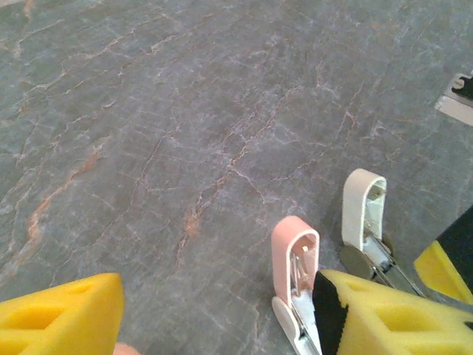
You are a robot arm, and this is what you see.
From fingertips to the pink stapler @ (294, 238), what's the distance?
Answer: 3.2in
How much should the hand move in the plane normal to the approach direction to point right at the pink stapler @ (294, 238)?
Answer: 1.6in to the right / 1.2in down
